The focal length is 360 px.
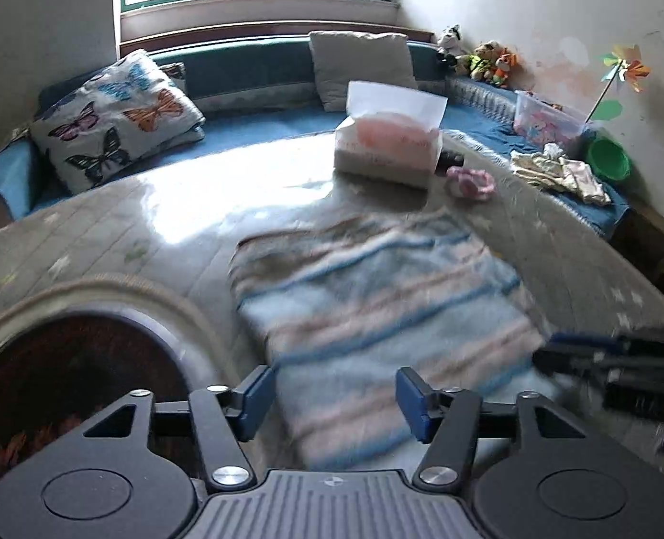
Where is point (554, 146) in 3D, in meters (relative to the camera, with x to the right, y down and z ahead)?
(1.028, -0.586, 1.350)

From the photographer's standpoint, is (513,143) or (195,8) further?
(195,8)

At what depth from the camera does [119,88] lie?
1.11m

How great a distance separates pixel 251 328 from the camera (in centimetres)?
22.7

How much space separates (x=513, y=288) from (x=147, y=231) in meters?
0.34

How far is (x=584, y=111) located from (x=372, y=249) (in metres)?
1.95

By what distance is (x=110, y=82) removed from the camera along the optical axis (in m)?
1.09

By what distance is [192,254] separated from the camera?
0.30 m

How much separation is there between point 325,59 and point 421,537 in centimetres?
194.8

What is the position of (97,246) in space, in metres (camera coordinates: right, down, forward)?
(-0.238, -0.026, 0.305)

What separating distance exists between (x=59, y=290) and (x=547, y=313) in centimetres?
44.6

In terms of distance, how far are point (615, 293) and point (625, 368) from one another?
0.24m

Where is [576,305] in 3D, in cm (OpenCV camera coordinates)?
(23.4, 3.2, 28.2)

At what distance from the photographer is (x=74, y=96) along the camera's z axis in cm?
104.1

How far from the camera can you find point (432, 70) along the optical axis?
6.398 feet

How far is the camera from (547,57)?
4.842 ft

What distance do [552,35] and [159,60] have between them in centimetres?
205.6

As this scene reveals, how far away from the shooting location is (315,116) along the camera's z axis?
1.62m

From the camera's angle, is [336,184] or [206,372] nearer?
[206,372]

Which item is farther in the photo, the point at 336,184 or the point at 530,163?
the point at 530,163

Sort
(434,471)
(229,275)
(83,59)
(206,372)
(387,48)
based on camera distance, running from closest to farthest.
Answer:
(434,471), (206,372), (229,275), (83,59), (387,48)

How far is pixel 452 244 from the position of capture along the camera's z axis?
0.29m

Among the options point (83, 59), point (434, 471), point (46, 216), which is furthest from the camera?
point (83, 59)
